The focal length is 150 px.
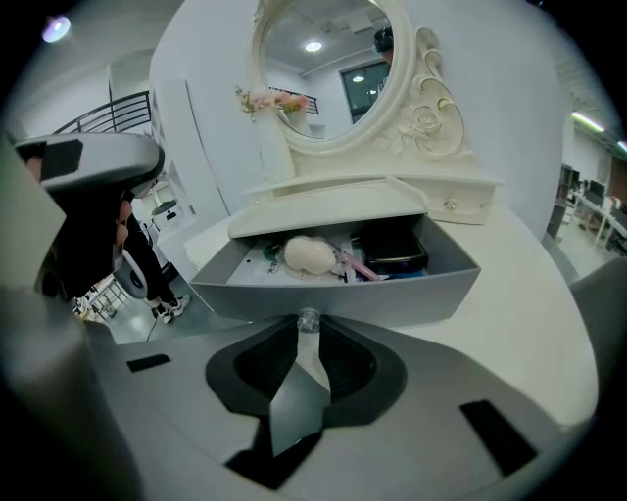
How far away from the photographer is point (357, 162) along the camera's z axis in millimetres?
359

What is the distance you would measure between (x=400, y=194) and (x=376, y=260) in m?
0.10

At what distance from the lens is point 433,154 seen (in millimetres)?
237

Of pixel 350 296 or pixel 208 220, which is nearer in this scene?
pixel 350 296

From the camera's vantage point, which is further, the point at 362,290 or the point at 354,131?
the point at 354,131

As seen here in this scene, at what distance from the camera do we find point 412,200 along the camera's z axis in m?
0.14

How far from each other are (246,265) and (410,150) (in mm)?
403

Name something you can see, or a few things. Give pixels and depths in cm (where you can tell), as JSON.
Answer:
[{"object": "dark case", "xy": [394, 251], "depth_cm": 13.9}, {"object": "cream puff", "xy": [310, 255]}]

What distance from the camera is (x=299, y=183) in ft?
1.26

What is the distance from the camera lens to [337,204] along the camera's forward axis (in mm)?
184

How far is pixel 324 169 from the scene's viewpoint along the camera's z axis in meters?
0.43

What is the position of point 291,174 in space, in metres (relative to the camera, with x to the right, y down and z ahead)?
(-0.067, -0.228, 0.442)

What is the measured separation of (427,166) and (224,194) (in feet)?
3.98

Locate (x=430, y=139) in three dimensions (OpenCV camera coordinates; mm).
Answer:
(253, -229, 224)

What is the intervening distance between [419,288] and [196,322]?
164.6 centimetres

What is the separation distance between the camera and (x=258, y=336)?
0.07m

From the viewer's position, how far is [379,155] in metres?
0.32

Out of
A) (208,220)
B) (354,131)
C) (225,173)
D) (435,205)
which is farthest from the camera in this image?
(208,220)
